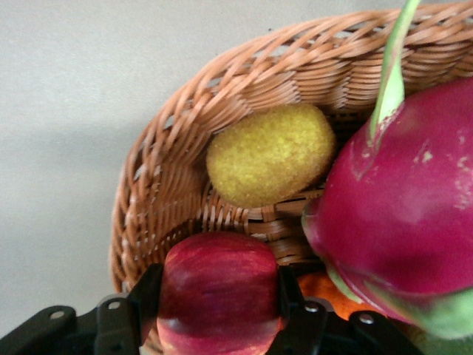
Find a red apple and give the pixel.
219,277
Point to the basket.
148,192
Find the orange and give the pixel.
324,290
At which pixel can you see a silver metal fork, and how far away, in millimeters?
I can't tell, because I don't see any silver metal fork.
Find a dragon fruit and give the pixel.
406,222
